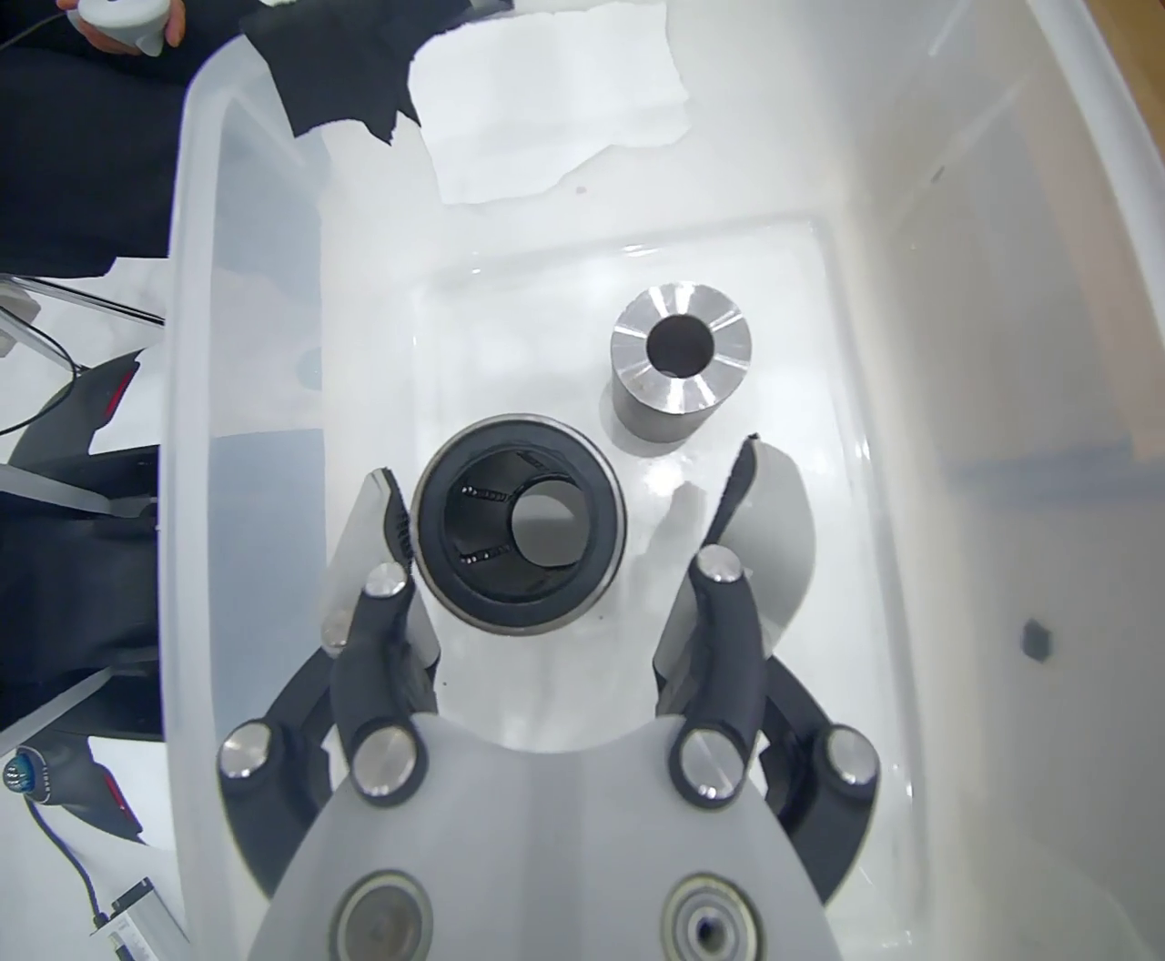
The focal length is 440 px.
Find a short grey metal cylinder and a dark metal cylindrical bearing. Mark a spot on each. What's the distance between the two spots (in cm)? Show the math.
Short grey metal cylinder: at (681, 341), depth ~ 12.2 cm
Dark metal cylindrical bearing: at (520, 515), depth ~ 16.5 cm
Offset across the image ~ 7.3 cm
Depth offset = 16.5 - 12.2 = 4.3 cm
Straight-line distance = sqrt(offset across the image**2 + depth offset**2) = sqrt(7.3**2 + 4.3**2) = 8.5 cm
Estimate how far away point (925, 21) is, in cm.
9.2
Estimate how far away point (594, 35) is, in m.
0.097
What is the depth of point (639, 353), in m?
0.120
